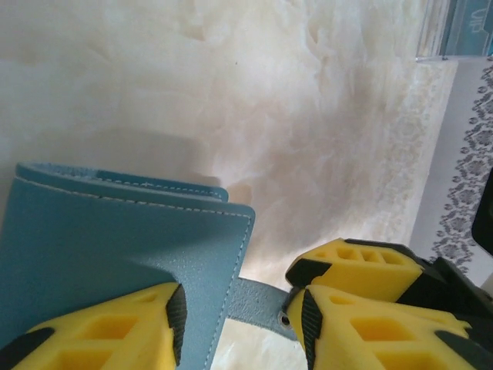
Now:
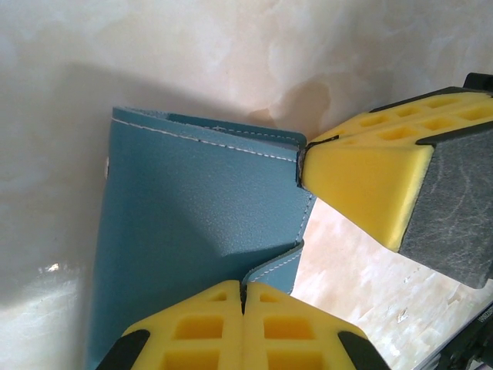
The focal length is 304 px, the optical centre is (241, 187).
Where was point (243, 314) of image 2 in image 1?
on the gripper
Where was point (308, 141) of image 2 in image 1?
hidden
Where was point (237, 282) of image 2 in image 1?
on the gripper
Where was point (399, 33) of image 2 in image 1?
[299, 152]
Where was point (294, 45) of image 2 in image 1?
[231, 156]
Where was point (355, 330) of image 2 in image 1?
on the gripper
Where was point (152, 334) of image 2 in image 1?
on the gripper
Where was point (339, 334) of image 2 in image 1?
on the gripper
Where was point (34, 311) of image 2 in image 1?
out of view
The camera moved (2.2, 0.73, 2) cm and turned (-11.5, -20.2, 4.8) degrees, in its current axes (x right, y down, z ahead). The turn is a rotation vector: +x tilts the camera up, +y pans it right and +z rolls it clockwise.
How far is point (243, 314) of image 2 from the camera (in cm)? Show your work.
In image 1: it moves with the camera, so can't triangulate
Estimated depth ≈ 7.2 cm
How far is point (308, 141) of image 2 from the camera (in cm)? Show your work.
In image 1: hidden, so can't triangulate
Estimated depth ≈ 12.6 cm
